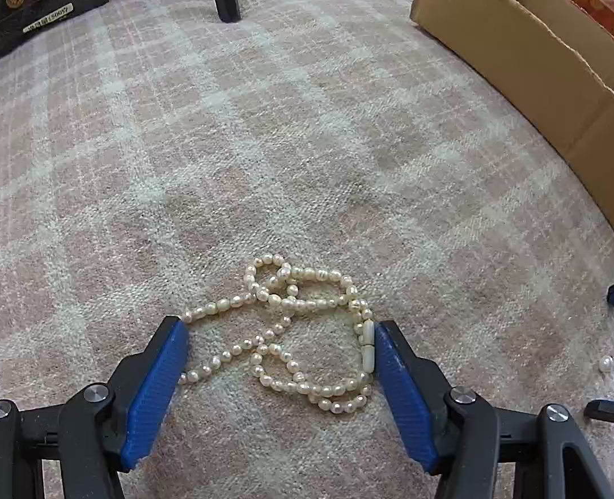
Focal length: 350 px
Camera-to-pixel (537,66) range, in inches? Roughly 5.9 inches.
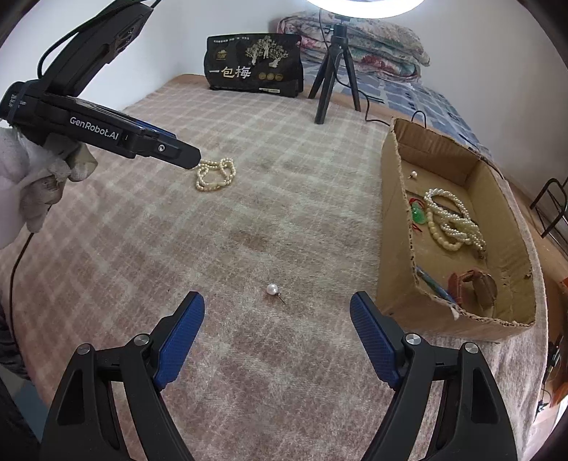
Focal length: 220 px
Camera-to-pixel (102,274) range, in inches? Roughly 6.1 inches.
